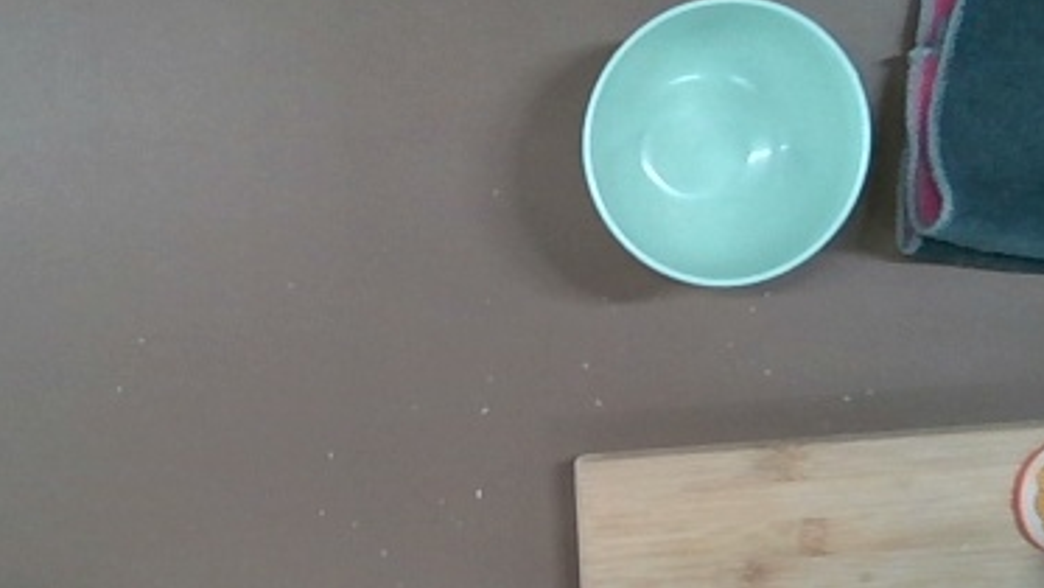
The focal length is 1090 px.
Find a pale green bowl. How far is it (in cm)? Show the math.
Location: (729, 141)
Edge pixels: (583, 141), (871, 141)
Size in pixels = 871 - 583 = 288 px
Physical size ≈ 11.9 cm
Distance = focal length × physical size / size in pixels = 1090 × 11.9 / 288 = 45.0 cm
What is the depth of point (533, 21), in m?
0.502
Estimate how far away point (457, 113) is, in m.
0.508
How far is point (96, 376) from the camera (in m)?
0.528
